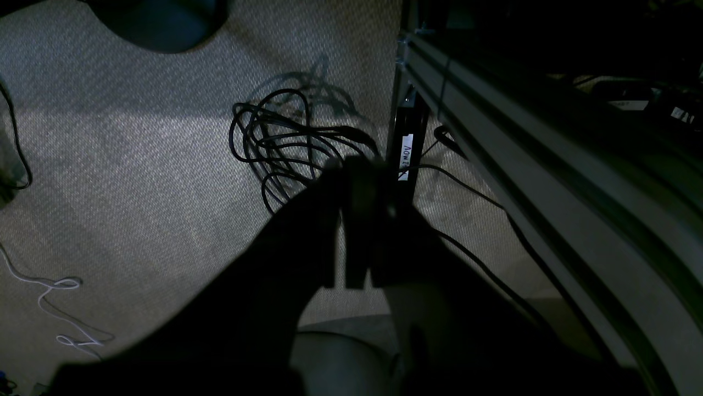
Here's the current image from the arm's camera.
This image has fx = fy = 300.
In terms of distance from the camera, does the point at column 127, row 71 exceed the point at column 128, row 202? Reply YES or NO. NO.
Tell me the depth offset from the point at column 261, row 23 to the point at column 234, row 182. I need it in mm. Digits only. 104
Could you work out the distance between the point at column 127, row 71 and the point at column 321, row 67, in mm? Digits only. 226
how about the point at column 321, row 67, is it farther than 200 mm from the camera
Reply YES or NO. YES.
What is the depth value of the point at column 222, row 166, in mm? Digits only. 415
